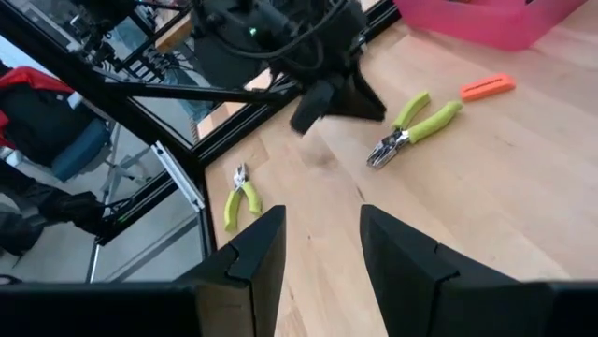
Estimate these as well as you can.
Does dragging the orange eraser rightward take it away from the middle of the image?
A. yes B. no
A

If the orange eraser were pushed sideways toward the image's middle, would it go left or right?
A. left B. right
A

